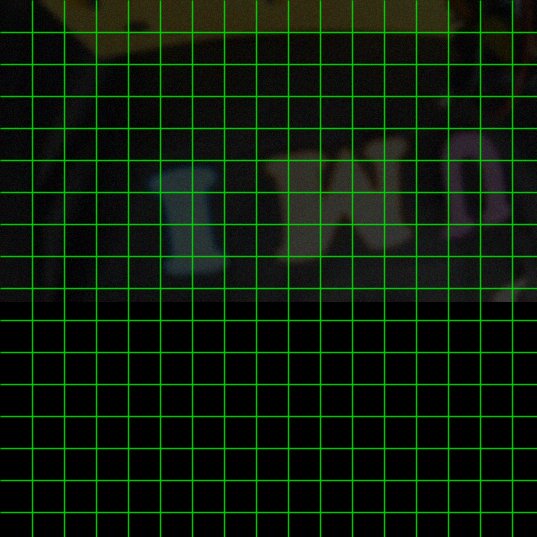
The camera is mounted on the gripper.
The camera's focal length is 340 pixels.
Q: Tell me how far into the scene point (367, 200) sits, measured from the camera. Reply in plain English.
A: I'd estimate 0.898 m.
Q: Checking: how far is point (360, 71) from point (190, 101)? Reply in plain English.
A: 0.474 m
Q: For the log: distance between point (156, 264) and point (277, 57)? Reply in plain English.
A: ~0.730 m
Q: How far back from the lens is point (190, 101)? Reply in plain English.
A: Roughly 0.829 m.
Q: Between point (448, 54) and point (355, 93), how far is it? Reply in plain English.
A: Approximately 0.401 m.
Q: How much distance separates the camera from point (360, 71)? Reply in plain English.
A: Approximately 0.890 m.
